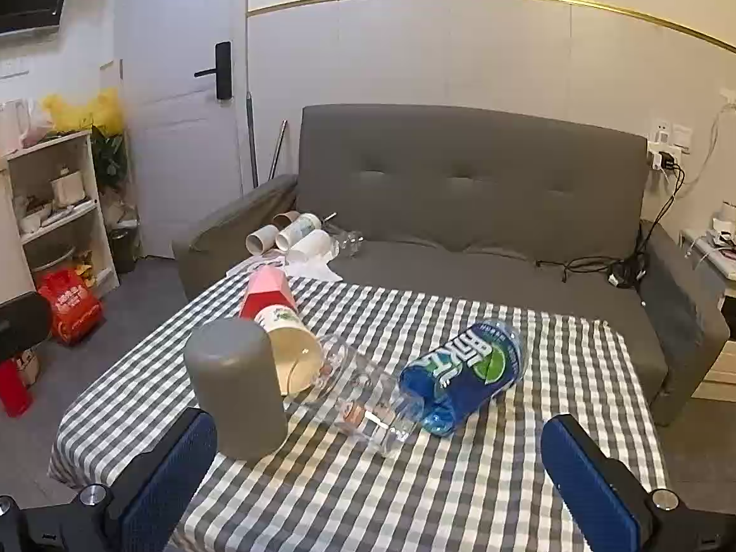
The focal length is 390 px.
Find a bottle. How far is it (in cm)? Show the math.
Position in the image: (481, 362)
Endpoints: (446, 342), (483, 402)
Size in pixels = √((483 − 446)² + (402 − 342)²) = 70 px
Actual size ≈ 5.8 cm
Depth = focal length × actual size ÷ size in pixels = 390 × 5.8 ÷ 70 = 32.3 cm
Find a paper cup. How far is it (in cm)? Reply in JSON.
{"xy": [259, 242], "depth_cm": 114.6}
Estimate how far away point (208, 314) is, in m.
0.48
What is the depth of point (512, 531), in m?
0.23
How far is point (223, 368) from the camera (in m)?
0.24
